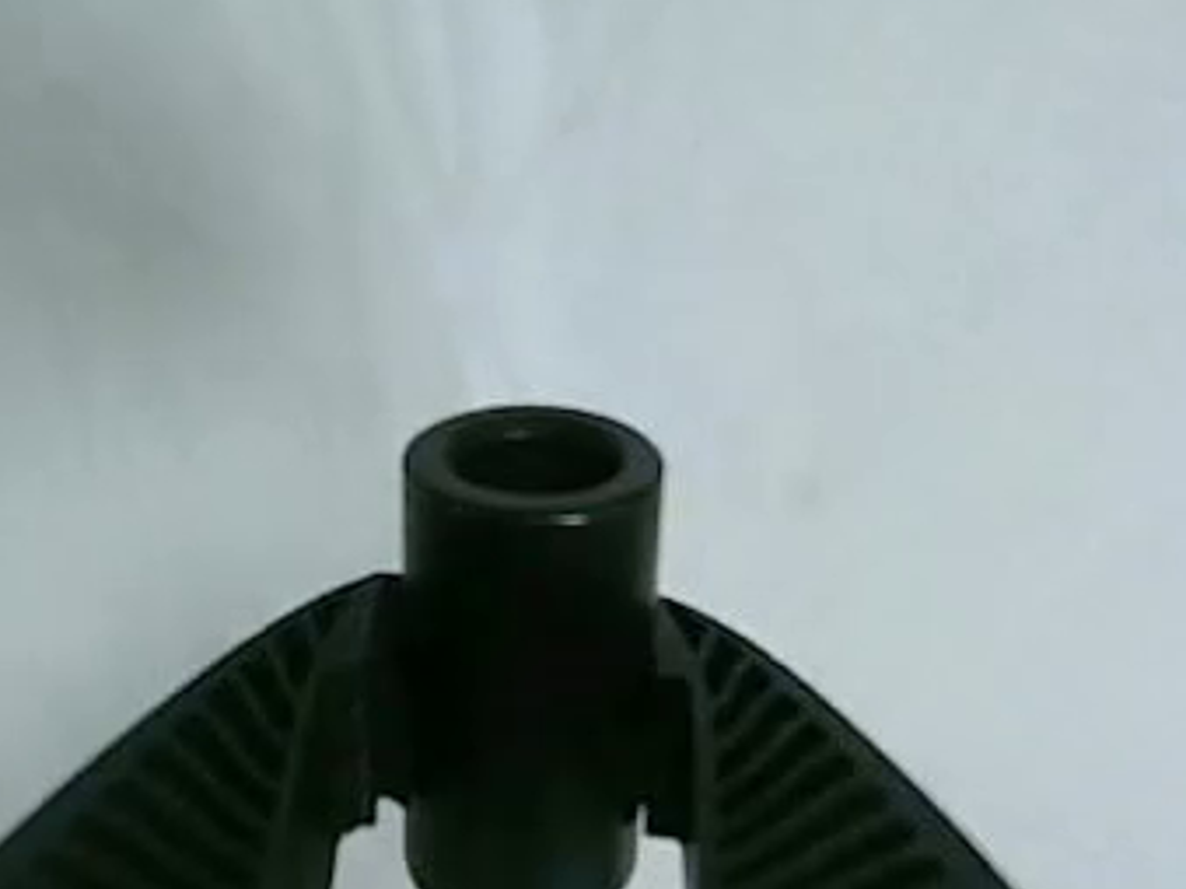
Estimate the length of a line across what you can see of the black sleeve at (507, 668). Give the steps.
True span ≈ 2.5 cm
Endpoints: (386, 668), (687, 668)
Span in pixels = 687 - 386 = 301 px
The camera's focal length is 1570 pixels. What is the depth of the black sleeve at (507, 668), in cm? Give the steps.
Depth = focal length * true span / span in pixels = 1570 * 2.5 / 301 = 13.0 cm
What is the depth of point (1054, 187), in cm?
18.5
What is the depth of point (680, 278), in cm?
18.5
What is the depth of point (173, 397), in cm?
18.5
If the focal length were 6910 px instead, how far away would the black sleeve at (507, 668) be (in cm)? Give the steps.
Depth = focal length * true span / span in pixels = 6910 * 2.5 / 301 = 57.4 cm
